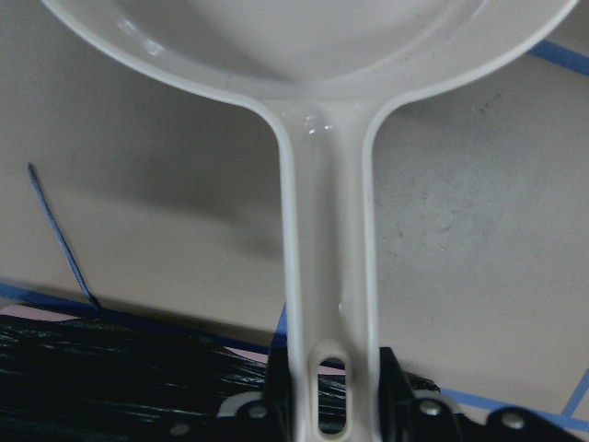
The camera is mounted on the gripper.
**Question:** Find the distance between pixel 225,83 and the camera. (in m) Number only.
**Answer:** 0.176

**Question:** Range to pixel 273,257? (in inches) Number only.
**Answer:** 10.9

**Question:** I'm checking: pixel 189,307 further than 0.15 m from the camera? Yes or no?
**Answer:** yes

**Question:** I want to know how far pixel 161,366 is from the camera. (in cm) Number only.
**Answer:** 26.1

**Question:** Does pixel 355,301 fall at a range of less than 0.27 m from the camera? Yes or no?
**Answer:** yes

